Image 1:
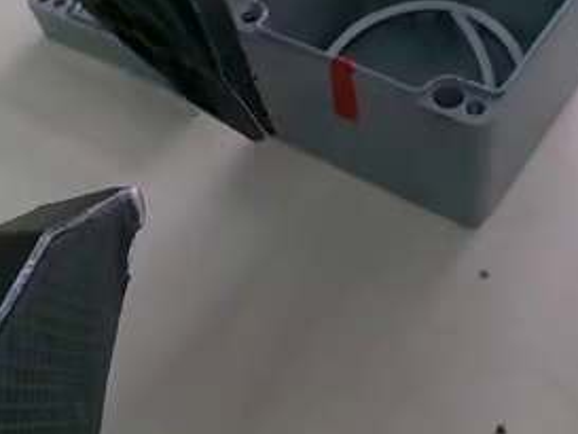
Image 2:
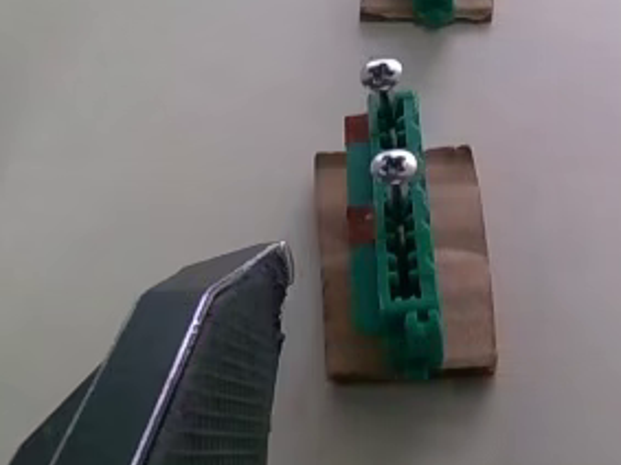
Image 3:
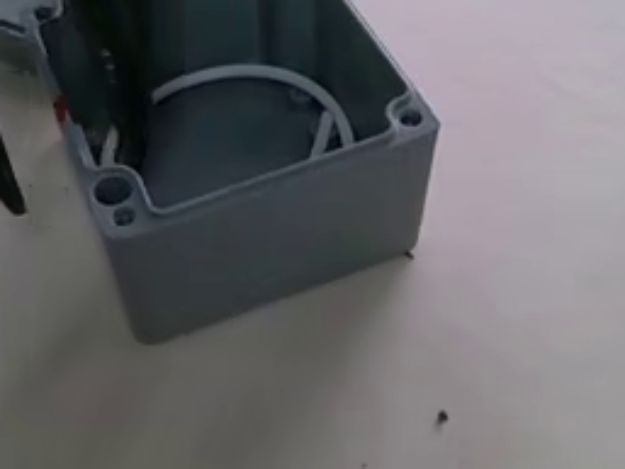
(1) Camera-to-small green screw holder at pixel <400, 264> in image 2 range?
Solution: 122 mm
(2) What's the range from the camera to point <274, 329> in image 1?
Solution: 201 mm
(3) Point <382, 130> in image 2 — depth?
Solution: 134 mm
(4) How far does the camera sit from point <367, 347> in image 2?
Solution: 129 mm
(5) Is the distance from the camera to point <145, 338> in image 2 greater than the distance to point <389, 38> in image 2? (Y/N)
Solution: N
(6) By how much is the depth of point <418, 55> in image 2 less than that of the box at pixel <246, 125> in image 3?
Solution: 63 mm
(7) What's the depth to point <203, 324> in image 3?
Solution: 201 mm
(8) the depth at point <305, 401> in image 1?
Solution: 189 mm
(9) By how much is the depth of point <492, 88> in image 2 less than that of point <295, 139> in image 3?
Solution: 69 mm
